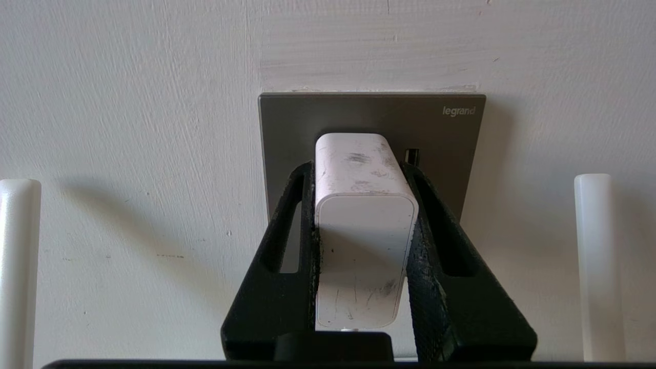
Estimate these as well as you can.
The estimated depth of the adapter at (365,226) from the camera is 9.6cm.
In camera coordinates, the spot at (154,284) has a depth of 17.9cm.
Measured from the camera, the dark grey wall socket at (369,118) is 13.4cm away.
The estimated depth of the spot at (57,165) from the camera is 14.7cm.
